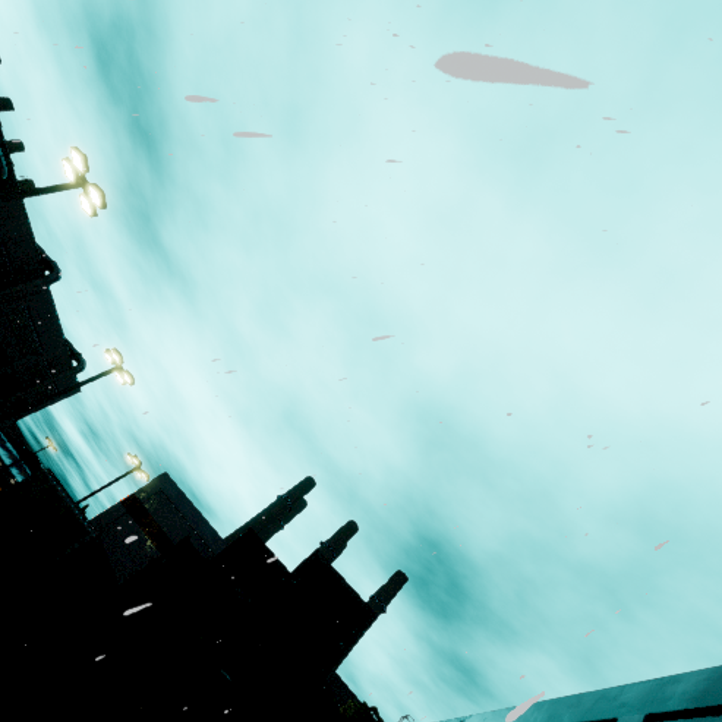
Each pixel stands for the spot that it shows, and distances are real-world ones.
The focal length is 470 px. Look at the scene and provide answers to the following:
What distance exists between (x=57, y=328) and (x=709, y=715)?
59.4 meters

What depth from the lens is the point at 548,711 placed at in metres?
13.8

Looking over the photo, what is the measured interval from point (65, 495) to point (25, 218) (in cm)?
3928

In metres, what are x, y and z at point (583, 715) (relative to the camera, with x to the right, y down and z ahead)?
(6.08, 9.70, 12.15)

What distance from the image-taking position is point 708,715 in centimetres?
909

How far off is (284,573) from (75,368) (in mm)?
50008

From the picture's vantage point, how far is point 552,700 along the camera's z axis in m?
14.0

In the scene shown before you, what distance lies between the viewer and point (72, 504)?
507 inches

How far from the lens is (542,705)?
14.3 meters

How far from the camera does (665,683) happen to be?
414 inches

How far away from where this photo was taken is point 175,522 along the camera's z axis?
104 ft

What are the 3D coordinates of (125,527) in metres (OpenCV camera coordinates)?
(-15.51, 11.11, 30.62)

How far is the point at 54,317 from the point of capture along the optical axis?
50541 millimetres

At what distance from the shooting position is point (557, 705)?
1362 cm

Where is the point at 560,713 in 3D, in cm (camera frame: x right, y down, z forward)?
(587, 1043, 1313)

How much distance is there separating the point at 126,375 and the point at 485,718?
2282 centimetres
